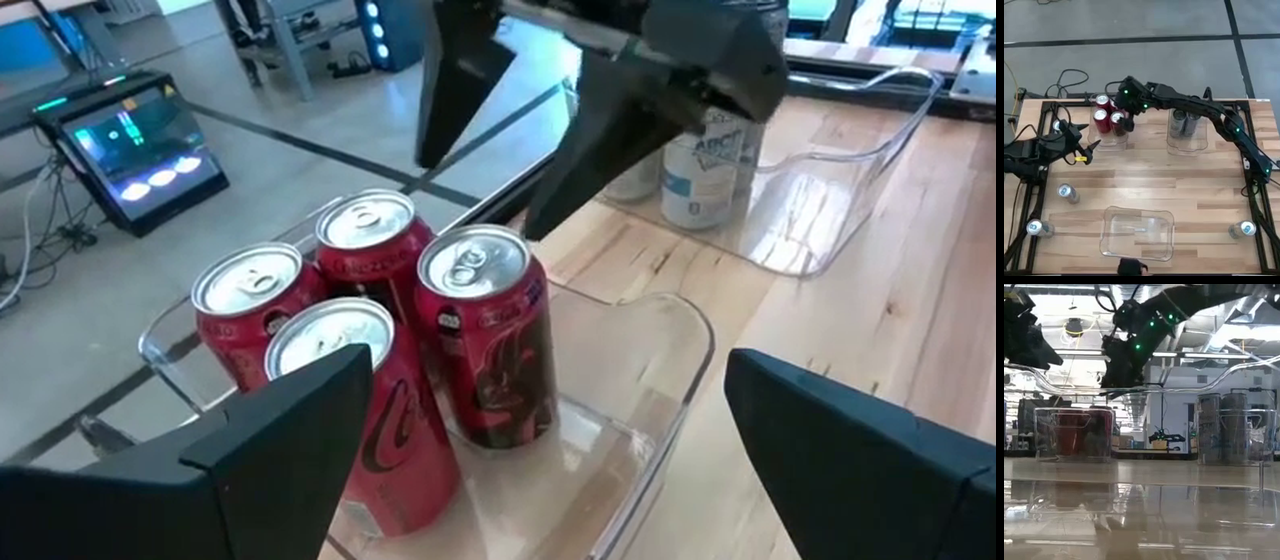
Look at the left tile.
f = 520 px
how far is the surface at (67,198) from the surface at (37,244) in real life
0.27 meters

The surface at (820,288): more than 0.82 meters from the lens or not? Reply YES or NO.
NO

What depth would a depth sensor at the camera report for the surface at (286,108)?
3.11 meters

Would the surface at (67,198) be farther from the viewpoint than the surface at (297,80)? Reply YES or NO.
NO

